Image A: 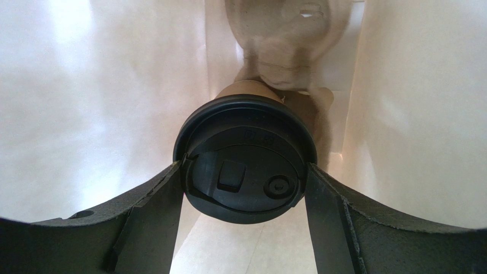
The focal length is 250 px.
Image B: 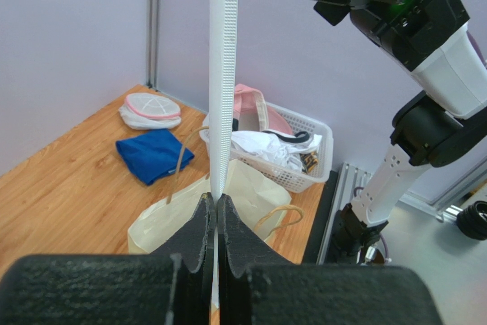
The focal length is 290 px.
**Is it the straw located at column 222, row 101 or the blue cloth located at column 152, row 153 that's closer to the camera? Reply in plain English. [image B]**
The straw, I think.

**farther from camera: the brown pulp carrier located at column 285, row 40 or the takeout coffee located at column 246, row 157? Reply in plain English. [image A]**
The brown pulp carrier, it's more distant.

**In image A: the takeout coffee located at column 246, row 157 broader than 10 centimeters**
No

